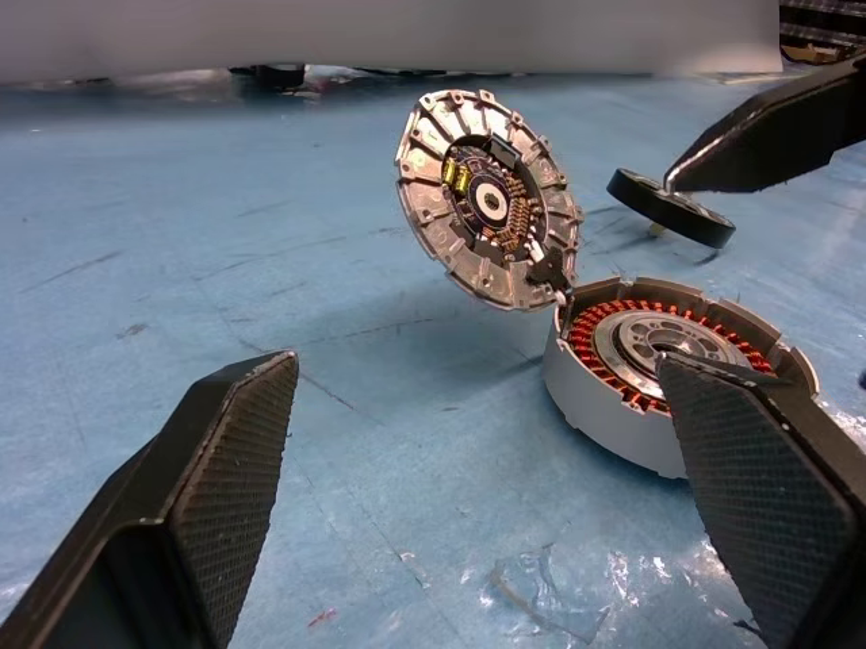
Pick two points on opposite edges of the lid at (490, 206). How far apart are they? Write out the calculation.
Actual size: about 9.2 cm
Edges: (435, 92), (539, 307)
Size in pixels = sqrt((539 - 435)^2 + (307 - 92)^2) = 239 px
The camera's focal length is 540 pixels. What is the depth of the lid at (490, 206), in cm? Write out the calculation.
Distance from the camera = focal length * actual size / size in pixels = 540 * 9.2 / 239 = 20.8 cm
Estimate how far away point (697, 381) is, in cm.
9.2
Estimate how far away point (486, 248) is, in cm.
20.0
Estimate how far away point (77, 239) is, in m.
0.274
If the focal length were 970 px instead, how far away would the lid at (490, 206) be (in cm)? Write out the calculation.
Distance from the camera = focal length * actual size / size in pixels = 970 * 9.2 / 239 = 37.3 cm
